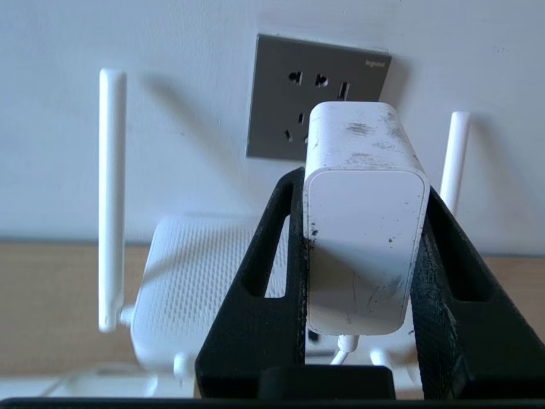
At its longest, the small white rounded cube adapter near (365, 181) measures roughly 7.4 centimeters.
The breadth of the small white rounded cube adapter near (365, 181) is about 3.0 centimeters.
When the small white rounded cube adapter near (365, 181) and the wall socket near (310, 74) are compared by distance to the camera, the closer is the small white rounded cube adapter.
